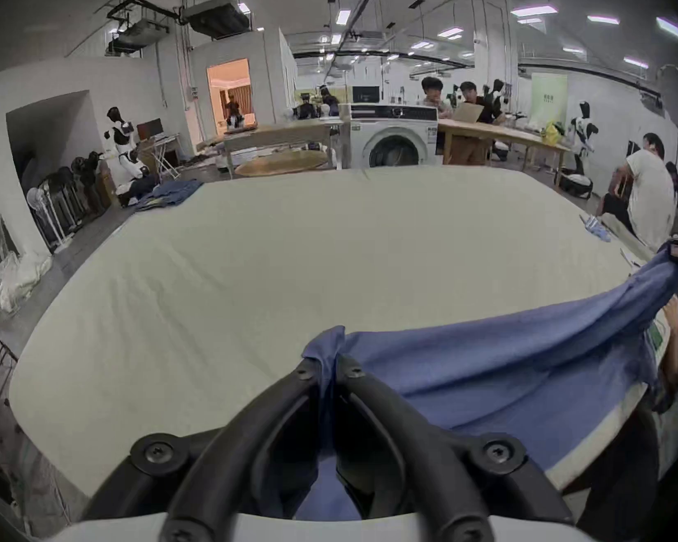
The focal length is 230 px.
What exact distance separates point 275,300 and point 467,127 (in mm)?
1647

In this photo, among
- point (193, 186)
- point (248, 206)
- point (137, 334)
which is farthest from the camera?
point (193, 186)

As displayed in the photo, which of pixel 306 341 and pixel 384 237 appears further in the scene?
pixel 384 237

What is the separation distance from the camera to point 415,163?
143.7cm

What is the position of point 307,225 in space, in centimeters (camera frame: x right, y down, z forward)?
(-7.6, -10.9, 55.8)

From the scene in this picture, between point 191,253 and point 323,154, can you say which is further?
point 323,154

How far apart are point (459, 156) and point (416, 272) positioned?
75.34 inches

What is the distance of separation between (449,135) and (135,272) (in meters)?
1.81

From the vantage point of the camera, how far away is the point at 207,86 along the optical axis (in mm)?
3943

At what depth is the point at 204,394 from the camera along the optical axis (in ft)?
0.78

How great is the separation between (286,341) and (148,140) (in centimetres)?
544.1

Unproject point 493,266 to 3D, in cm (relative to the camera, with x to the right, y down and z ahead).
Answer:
(31.8, -0.4, 41.8)

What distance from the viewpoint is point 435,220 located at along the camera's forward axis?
22.37 inches

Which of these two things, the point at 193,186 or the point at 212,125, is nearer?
the point at 193,186

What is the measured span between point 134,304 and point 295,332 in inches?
13.31

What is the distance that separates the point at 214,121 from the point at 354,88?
4.30 meters

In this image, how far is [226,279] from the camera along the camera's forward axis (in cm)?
40.4

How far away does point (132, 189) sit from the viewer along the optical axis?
89.26 inches

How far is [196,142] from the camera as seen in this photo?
14.664 feet

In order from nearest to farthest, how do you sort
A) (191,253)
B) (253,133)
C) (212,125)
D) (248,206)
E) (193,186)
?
(191,253), (248,206), (193,186), (253,133), (212,125)

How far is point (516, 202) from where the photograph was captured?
0.68 metres

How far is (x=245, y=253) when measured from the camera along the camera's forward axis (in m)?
0.47

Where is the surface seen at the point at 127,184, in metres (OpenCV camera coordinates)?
(-2.996, -1.186, 2.254)
